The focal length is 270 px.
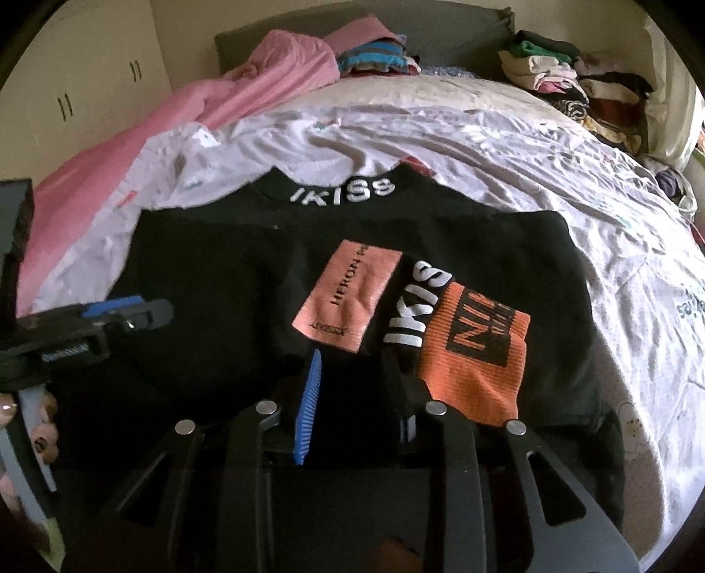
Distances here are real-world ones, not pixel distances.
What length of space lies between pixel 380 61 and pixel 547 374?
5.217ft

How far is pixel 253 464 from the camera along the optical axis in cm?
5.2

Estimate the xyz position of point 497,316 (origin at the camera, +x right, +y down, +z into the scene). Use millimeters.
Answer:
(76, 14, 124)

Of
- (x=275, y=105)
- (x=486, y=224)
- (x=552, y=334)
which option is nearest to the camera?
(x=552, y=334)

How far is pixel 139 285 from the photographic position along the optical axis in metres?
0.175

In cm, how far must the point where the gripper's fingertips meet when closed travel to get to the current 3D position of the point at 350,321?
2.3

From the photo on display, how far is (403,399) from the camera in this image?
0.081 metres

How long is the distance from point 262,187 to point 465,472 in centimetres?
26.5

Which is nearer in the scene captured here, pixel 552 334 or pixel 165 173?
pixel 552 334

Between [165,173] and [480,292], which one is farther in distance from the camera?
[165,173]

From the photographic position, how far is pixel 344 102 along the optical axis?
663mm

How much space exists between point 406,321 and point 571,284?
4.49 inches

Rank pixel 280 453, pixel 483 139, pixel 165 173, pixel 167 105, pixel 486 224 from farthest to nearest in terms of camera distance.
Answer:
pixel 167 105
pixel 165 173
pixel 483 139
pixel 486 224
pixel 280 453

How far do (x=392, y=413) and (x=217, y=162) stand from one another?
425mm

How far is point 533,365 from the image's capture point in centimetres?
11.0

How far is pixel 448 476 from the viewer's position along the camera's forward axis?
0.048m

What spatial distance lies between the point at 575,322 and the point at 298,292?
166 millimetres

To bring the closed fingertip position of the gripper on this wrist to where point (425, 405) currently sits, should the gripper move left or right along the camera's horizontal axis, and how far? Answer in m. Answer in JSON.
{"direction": "right", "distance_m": 0.023}

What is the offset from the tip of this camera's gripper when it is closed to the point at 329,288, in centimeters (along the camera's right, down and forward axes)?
(-1.3, -3.7, 2.5)

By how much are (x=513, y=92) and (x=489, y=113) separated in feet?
2.760

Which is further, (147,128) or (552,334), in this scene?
(147,128)

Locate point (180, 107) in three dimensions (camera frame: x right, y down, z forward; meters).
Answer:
(-0.491, -0.530, 0.537)

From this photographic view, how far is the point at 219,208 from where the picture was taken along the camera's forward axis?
0.238 m

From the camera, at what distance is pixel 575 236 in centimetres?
18.2

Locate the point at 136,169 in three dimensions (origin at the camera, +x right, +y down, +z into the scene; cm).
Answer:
(-49.9, -28.0, 43.8)

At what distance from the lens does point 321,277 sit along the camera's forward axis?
0.527ft

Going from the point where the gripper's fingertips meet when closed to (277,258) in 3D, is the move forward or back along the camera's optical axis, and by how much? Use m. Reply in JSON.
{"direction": "forward", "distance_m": 0.042}
